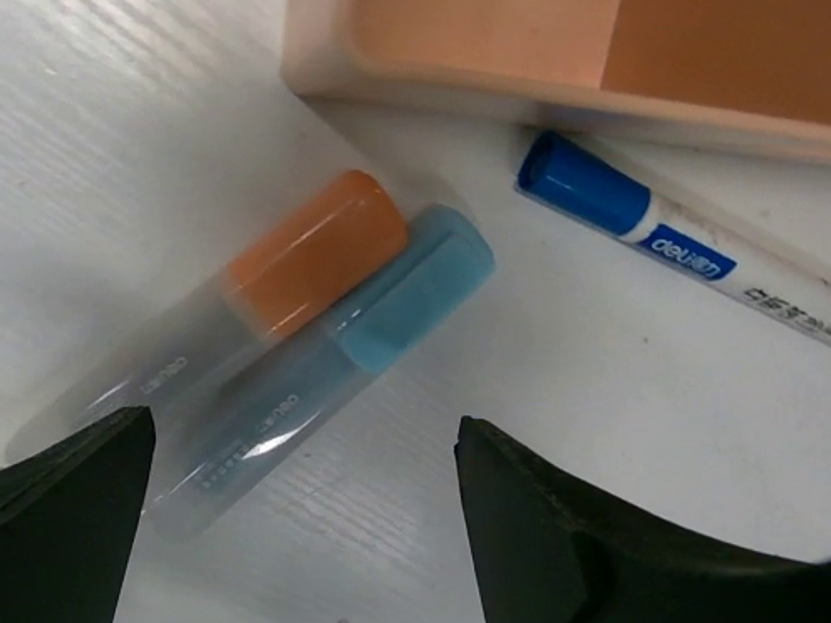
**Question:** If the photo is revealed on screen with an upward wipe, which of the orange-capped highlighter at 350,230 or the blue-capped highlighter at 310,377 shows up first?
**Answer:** the blue-capped highlighter

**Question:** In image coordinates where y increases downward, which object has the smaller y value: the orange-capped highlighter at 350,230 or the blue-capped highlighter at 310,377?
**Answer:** the orange-capped highlighter

